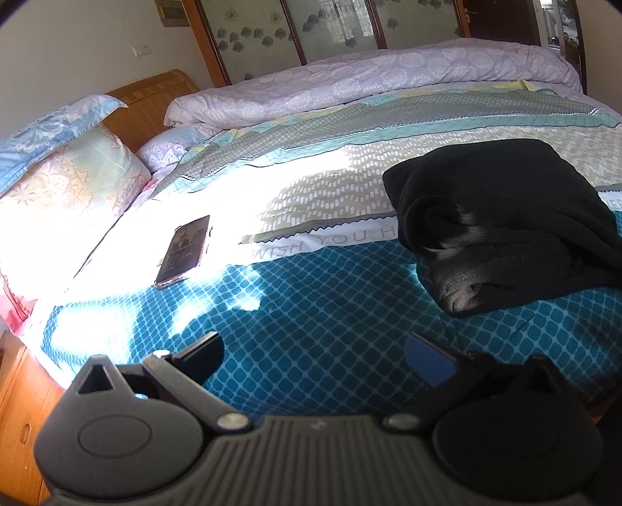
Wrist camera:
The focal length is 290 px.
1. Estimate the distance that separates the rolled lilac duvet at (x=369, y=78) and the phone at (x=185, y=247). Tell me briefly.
approx 91.5 centimeters
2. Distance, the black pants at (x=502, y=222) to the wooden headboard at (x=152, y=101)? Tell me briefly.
approx 168.5 centimeters
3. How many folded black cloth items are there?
One
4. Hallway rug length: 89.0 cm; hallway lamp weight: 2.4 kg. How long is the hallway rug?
The hallway rug is 89.0 cm long.
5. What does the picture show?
A gripper faces a bed with a patterned blue, white and grey cover, pillows, a dark flat rectangular object and a folded black cloth.
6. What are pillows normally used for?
Resting the head on
